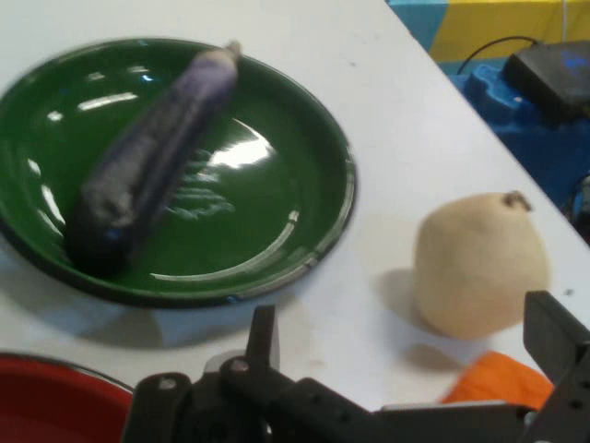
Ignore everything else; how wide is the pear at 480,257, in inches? Something like 2.8 in.
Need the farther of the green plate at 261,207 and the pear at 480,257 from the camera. The green plate is more distant.
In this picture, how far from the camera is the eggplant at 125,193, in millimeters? Roughly 304 mm from the viewpoint.
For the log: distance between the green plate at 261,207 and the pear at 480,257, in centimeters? Best guess: 14.6 cm.
